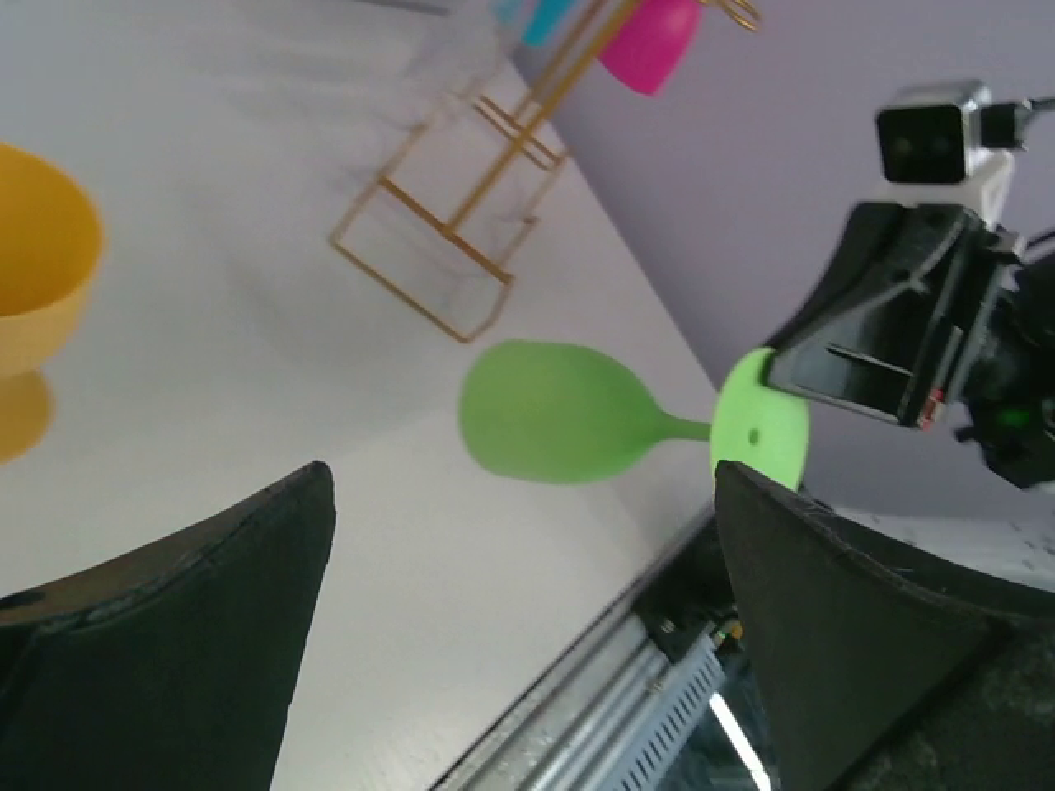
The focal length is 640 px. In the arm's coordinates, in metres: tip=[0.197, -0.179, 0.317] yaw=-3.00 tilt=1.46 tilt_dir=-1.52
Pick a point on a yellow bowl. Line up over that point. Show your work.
Yellow bowl: at (53, 234)
Spot straight below the gripper: (188, 660)
Offset right in the picture ≈ -0.124 m
Offset up in the picture ≈ 0.143 m
Picture right, in the arm's axes = (cos(yaw), sin(yaw)) = (cos(-3.00), sin(-3.00)) = (-0.990, -0.141)
Picture up, in the arm's axes = (-sin(yaw), cos(yaw)) = (0.141, -0.990)
Move = offset right × picture right + offset up × picture up = -0.124 × (-0.990, -0.141) + 0.143 × (0.141, -0.990) = (0.143, -0.124) m
Goal = tip + move = (0.197, -0.179) + (0.143, -0.124) = (0.340, -0.303) m
Distance to move = √(0.143² + (-0.124)²) = 0.189 m
Lined up before moving (within 0.02 m)? 0.189 ≥ 0.02, so no
